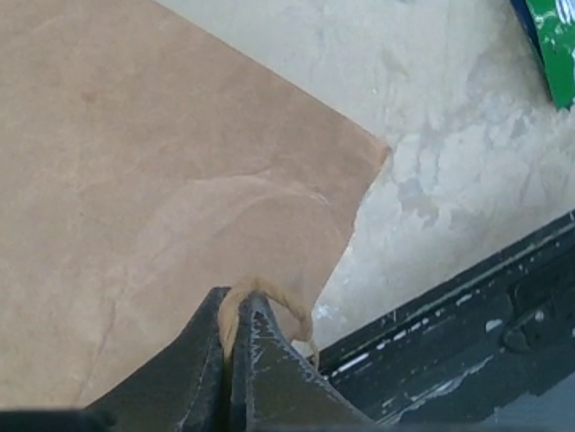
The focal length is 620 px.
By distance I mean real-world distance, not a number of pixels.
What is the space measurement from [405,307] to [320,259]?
0.314 ft

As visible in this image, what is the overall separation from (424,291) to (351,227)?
0.311 feet

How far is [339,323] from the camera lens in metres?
0.51

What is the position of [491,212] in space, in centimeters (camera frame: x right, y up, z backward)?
(18.3, 0.4, -55.9)

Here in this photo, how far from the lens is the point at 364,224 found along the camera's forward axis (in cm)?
51.1

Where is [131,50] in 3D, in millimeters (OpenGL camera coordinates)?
(-108, 115, -420)

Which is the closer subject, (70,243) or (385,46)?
(70,243)

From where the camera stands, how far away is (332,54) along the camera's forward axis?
488mm

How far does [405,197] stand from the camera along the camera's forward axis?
0.52m

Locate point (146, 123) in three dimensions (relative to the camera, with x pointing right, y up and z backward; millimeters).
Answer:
(-97, 64, -420)

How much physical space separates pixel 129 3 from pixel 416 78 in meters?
0.24

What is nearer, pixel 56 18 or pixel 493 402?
pixel 56 18

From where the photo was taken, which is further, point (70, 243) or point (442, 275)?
point (442, 275)

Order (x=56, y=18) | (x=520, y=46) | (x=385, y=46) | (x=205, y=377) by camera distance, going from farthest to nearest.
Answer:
1. (x=520, y=46)
2. (x=385, y=46)
3. (x=56, y=18)
4. (x=205, y=377)

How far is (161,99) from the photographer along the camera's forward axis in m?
0.43

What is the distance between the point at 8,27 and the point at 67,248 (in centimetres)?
14.8

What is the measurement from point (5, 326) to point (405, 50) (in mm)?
369

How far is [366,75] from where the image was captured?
50.0cm

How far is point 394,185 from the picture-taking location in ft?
1.70

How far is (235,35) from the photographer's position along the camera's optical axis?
457 mm

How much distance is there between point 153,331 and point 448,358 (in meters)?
0.27

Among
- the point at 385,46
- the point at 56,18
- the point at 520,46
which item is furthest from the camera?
the point at 520,46

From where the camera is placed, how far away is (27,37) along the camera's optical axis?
0.39 meters
